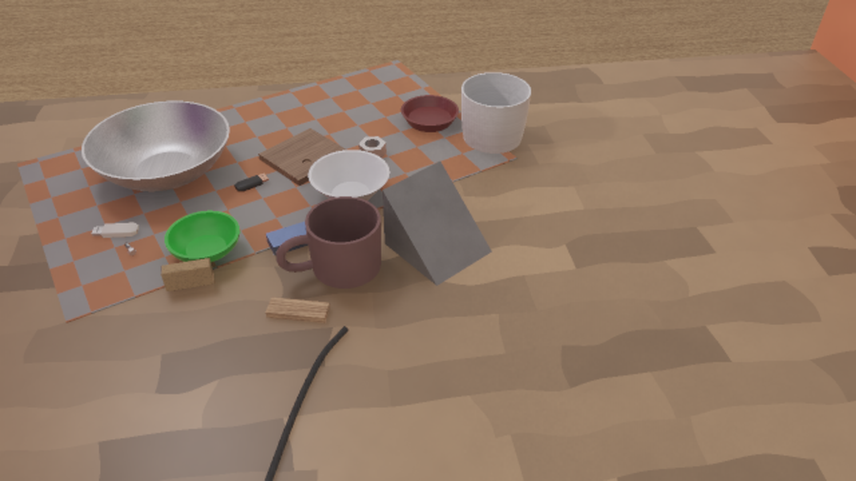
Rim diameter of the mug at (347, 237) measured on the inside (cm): 7.5 cm
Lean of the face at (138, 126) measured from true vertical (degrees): 36°
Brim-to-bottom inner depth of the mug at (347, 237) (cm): 6.5 cm
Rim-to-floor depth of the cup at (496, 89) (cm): 7.2 cm
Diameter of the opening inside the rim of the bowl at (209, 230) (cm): 7.5 cm
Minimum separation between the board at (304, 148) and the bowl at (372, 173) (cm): 2.3 cm
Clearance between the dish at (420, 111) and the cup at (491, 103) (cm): 1.3 cm
